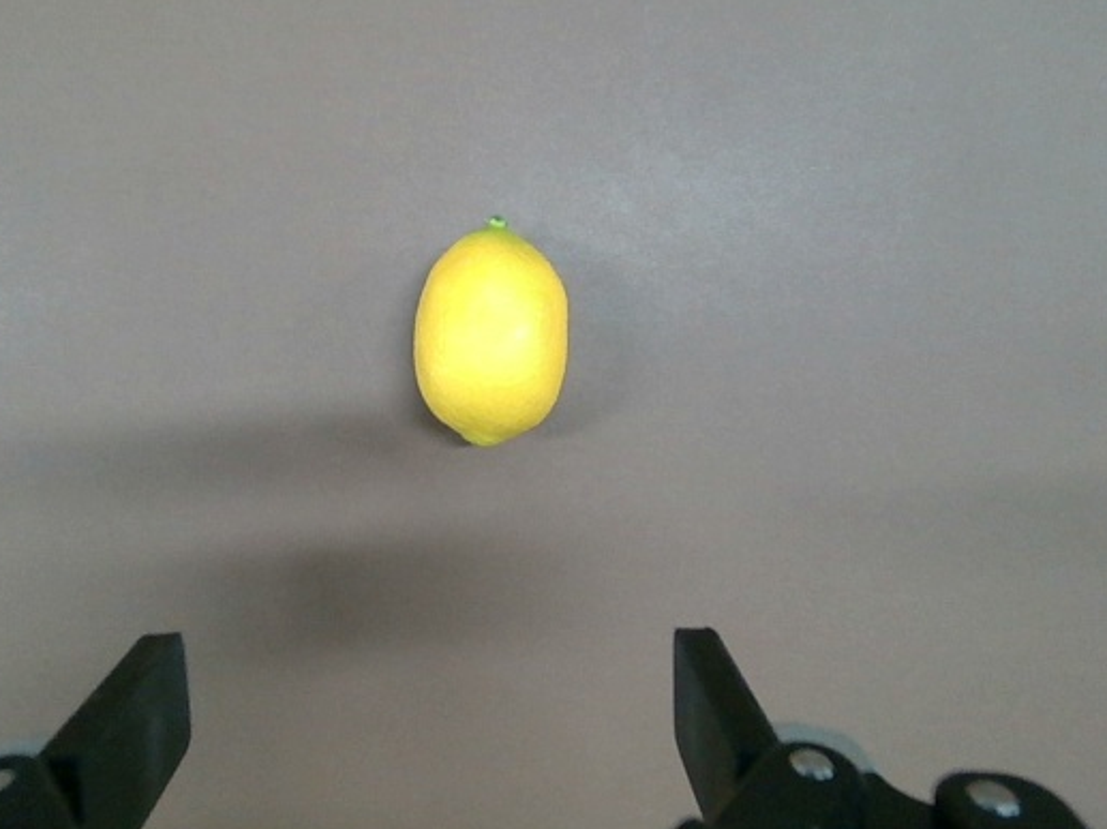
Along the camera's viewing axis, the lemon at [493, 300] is 31.6 cm out.
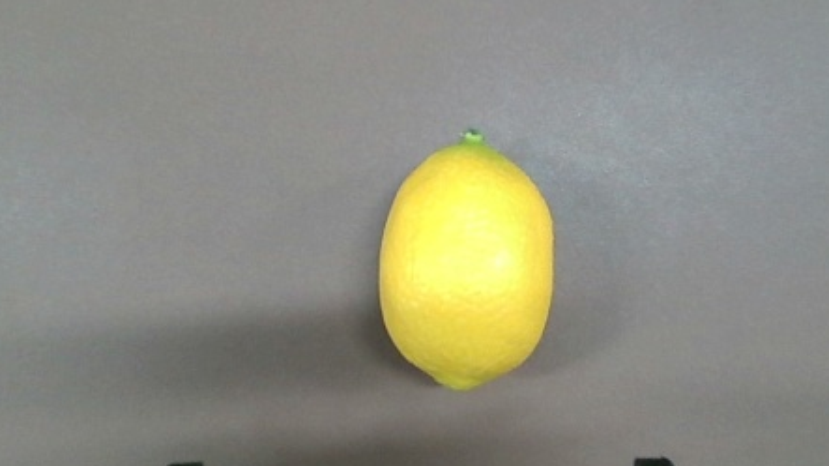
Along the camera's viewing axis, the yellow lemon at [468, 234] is 23.8 cm out.
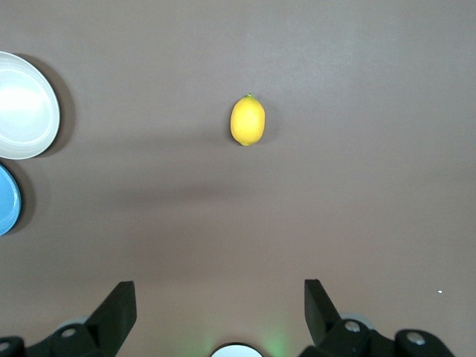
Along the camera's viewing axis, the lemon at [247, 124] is 50.8 cm out.
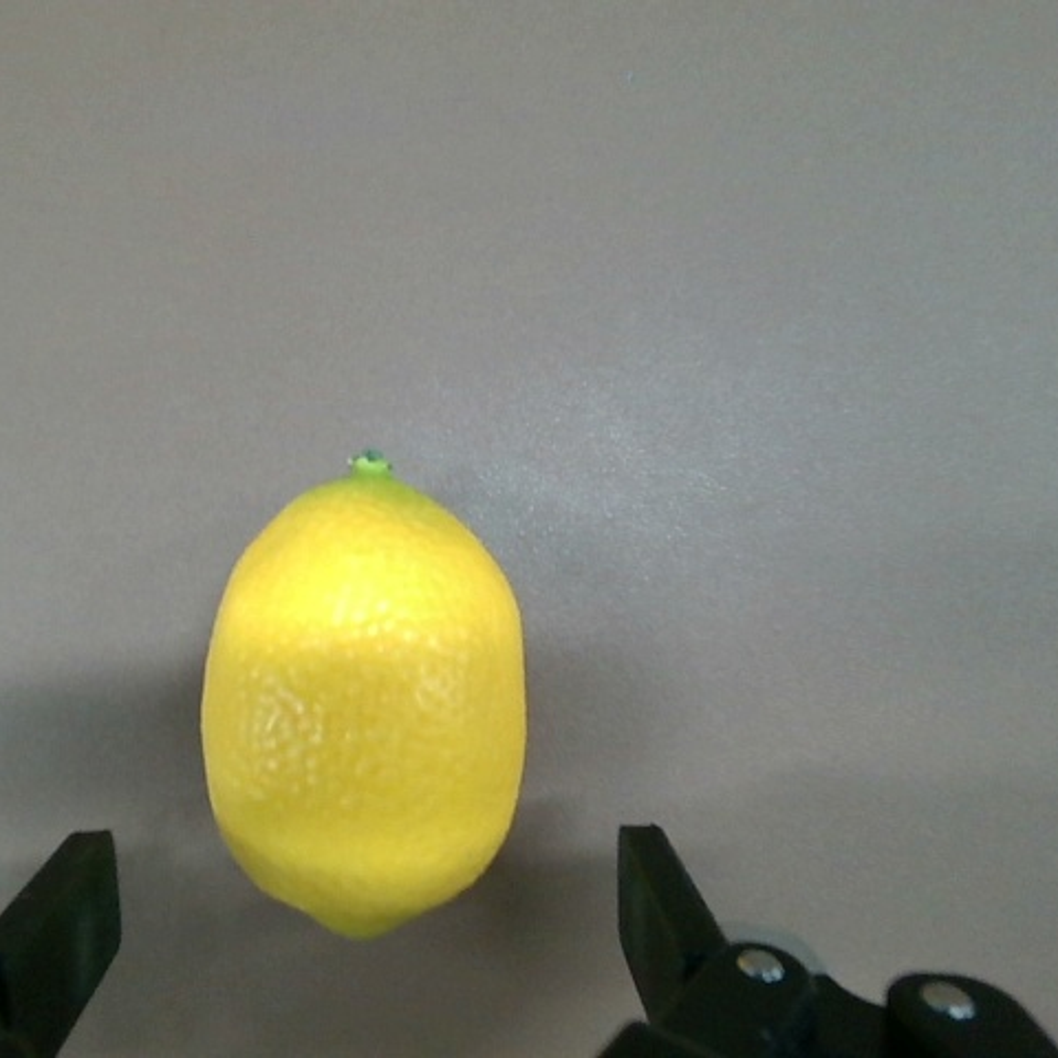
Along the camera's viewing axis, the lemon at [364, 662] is 14.0 cm out.
